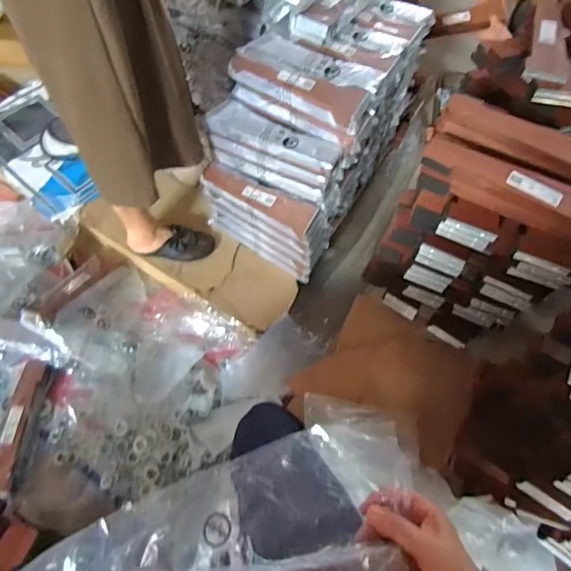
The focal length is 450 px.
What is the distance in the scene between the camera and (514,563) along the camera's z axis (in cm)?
83.2

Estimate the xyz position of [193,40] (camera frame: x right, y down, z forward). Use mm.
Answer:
(-222, -591, 1033)

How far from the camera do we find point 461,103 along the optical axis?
0.75m

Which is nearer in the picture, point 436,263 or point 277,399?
point 436,263

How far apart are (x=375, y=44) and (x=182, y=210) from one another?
650 millimetres

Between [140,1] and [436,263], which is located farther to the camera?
[436,263]

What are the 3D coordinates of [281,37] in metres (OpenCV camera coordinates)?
(-0.009, -0.539, 0.935)

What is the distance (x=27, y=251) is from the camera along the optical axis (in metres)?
1.17

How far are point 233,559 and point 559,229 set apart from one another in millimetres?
621

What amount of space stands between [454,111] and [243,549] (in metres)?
0.71

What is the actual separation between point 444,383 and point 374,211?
58.6cm

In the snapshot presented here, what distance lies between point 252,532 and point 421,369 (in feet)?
2.06

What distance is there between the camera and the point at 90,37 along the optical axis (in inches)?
25.43

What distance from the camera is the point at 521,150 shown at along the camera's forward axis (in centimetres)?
73.3

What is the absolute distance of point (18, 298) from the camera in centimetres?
110.9

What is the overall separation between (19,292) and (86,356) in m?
0.24

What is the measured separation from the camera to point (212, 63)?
1040 mm

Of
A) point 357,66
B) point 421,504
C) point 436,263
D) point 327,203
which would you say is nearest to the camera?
point 421,504

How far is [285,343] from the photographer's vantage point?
1.15 m

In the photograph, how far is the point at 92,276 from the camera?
1.17m

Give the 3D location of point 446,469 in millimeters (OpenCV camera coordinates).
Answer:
(308, 349, 917)

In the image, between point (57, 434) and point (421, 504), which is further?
point (57, 434)

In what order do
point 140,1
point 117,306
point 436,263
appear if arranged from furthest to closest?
1. point 117,306
2. point 436,263
3. point 140,1
